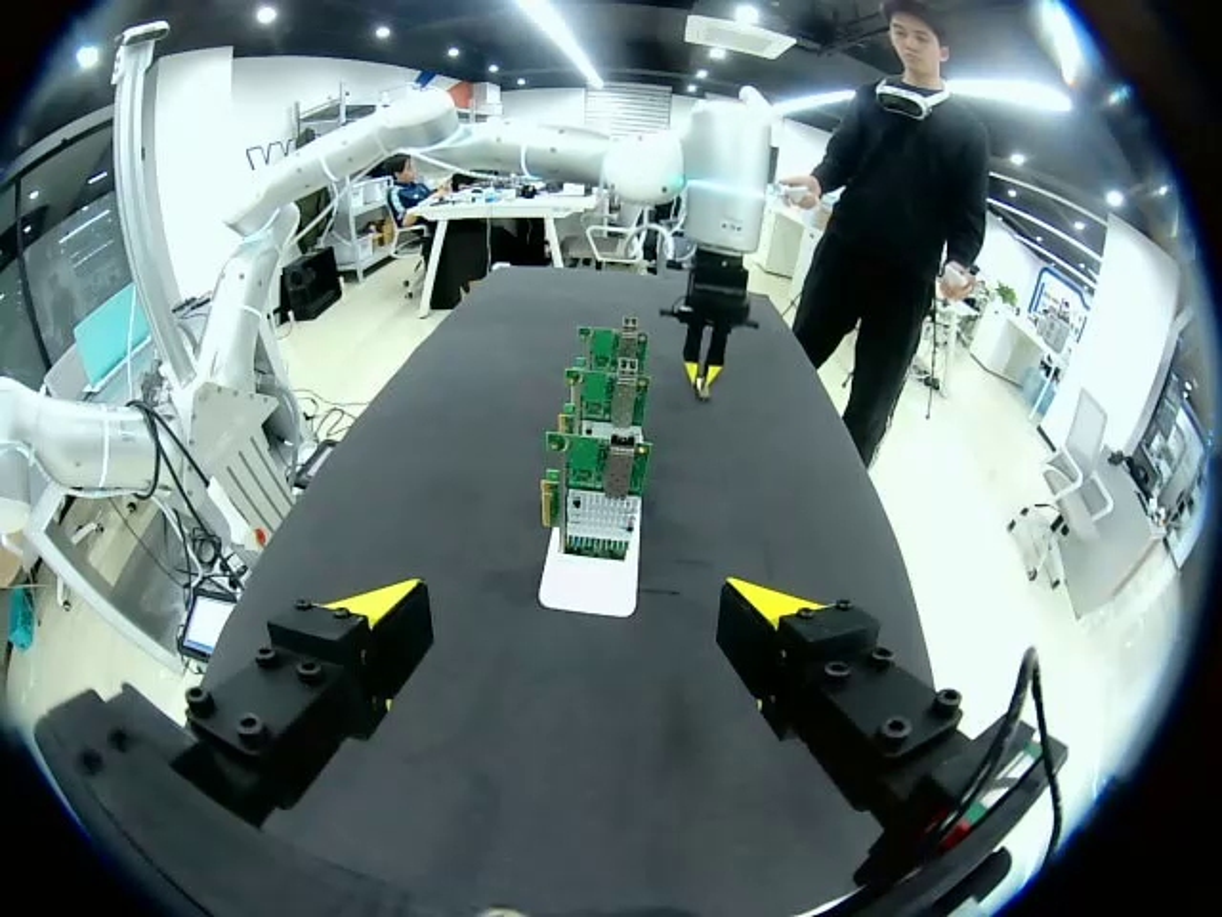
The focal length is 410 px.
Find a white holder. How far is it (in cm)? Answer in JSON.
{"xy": [579, 583], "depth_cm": 32.5}
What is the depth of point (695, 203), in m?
0.391
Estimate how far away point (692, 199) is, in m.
0.394
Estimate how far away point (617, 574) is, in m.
0.333
